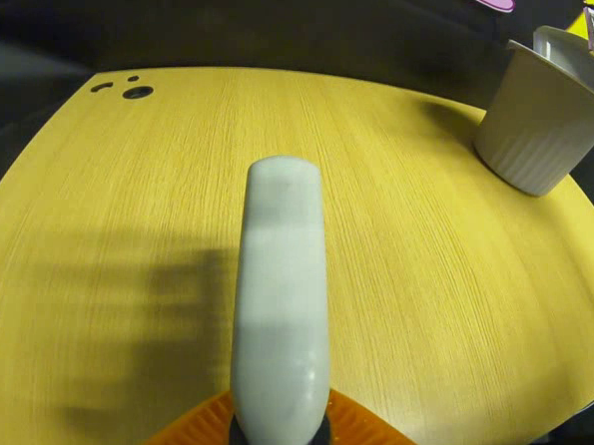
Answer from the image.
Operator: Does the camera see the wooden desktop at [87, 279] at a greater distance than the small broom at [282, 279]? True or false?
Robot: true
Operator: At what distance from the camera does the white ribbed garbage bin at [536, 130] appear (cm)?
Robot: 35.6 cm
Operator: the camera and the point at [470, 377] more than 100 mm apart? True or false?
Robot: true
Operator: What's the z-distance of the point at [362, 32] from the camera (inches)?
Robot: 19.7 in
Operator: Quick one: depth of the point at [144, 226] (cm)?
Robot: 27.8 cm
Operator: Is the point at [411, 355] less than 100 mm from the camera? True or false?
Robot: false
